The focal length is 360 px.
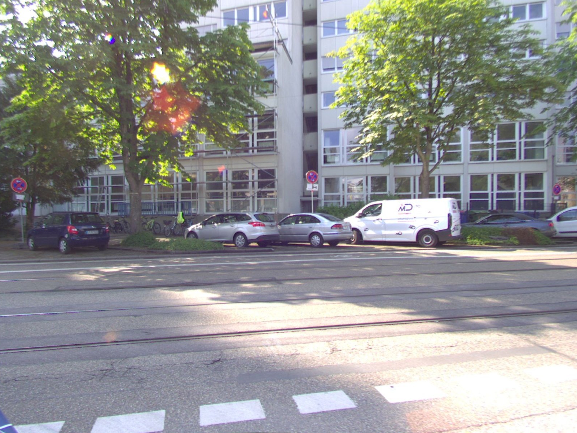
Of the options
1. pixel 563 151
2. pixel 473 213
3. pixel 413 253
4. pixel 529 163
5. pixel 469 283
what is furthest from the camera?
pixel 563 151

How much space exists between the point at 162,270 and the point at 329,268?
172 inches

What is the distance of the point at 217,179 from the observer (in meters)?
25.1

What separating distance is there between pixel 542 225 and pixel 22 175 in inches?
895

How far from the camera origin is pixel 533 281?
6.91 metres

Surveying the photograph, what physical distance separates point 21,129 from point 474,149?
28.6 metres

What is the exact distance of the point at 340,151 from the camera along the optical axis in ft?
94.7

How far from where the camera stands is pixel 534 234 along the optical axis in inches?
613

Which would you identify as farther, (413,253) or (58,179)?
(58,179)

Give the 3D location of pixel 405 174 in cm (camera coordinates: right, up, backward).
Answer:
(922, 326, -2943)

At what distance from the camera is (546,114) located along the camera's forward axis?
93.6 feet

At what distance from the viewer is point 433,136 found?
16.9 m

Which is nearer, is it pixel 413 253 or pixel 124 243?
pixel 413 253

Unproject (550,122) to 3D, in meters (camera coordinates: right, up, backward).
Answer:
(18.81, 6.58, -27.43)

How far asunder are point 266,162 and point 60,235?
1311 centimetres

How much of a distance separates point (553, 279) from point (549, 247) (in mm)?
6432

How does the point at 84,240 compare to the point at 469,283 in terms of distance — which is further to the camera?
the point at 84,240

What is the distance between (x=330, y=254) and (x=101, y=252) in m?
8.46

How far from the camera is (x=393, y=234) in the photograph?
50.2ft

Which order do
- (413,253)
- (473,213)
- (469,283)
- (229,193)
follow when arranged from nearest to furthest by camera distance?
1. (469,283)
2. (413,253)
3. (473,213)
4. (229,193)

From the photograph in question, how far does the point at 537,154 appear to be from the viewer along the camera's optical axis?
27568mm

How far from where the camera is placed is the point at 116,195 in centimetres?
2839

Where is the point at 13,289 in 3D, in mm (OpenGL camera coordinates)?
(-5755, -1496, -7124)
